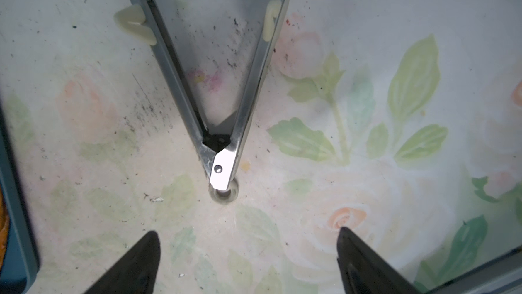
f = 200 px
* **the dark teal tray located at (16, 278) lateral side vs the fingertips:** Left
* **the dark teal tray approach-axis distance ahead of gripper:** 53mm
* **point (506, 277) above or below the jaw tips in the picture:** Below
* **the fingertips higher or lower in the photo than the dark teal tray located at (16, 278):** Higher
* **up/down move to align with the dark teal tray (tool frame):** 126mm down
